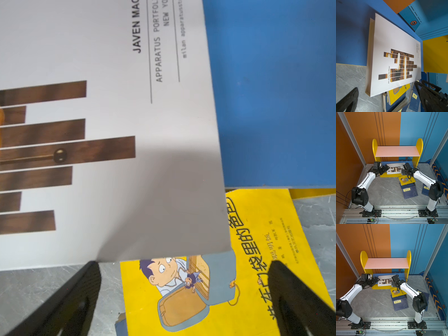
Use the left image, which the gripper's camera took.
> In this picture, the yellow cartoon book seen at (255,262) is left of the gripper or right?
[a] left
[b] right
b
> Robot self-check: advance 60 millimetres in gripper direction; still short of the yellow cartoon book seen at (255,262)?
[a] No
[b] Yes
b
